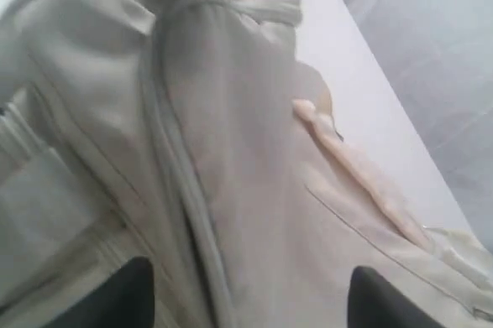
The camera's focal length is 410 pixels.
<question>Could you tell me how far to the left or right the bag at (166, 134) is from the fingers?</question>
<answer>3.9 centimeters left</answer>
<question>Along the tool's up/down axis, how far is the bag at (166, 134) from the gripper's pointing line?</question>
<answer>2.7 centimeters up</answer>
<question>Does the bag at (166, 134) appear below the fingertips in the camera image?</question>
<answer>no</answer>
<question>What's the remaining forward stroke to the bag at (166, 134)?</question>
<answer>8.3 centimeters</answer>
